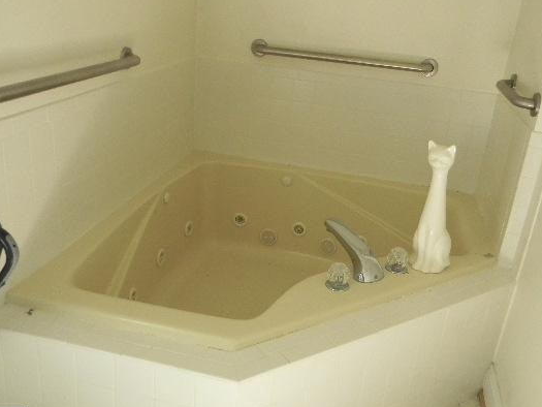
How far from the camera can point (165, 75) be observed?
1.87 meters

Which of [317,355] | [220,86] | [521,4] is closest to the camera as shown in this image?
[317,355]

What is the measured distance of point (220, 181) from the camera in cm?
216

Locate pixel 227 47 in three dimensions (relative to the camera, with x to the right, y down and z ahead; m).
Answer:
(-0.16, -0.59, 2.08)

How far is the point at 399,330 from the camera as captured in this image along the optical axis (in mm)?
1254

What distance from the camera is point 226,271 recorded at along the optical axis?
2.06 metres

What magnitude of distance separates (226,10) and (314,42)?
13.9 inches

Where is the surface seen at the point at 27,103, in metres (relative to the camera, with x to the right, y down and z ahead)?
(-0.52, -0.21, 1.18)

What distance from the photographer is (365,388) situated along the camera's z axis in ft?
4.21

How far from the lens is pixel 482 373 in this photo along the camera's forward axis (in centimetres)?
161

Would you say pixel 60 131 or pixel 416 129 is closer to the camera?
pixel 60 131

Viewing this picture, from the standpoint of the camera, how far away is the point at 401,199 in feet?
6.61

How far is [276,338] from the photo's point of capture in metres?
1.16

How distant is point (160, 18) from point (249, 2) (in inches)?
15.8

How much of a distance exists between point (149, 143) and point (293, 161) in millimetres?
597

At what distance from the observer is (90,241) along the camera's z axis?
147 cm

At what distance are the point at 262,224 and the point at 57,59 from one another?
3.60ft

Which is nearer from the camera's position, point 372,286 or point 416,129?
point 372,286

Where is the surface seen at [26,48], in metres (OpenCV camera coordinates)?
(-0.51, -0.32, 1.15)

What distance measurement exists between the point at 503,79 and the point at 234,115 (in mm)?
983

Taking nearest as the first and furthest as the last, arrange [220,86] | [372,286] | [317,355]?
[317,355], [372,286], [220,86]

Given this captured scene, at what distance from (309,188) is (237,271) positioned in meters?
0.41

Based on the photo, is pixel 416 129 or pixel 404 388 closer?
pixel 404 388
